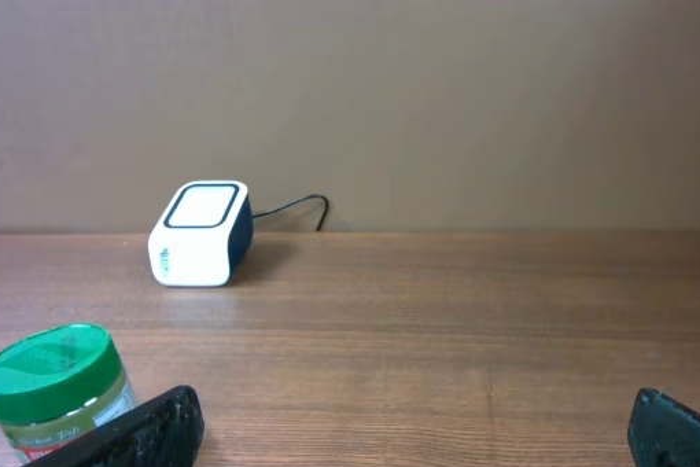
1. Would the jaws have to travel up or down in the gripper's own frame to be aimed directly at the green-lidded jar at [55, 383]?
Down.
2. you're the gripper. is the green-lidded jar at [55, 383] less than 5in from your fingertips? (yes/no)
No.
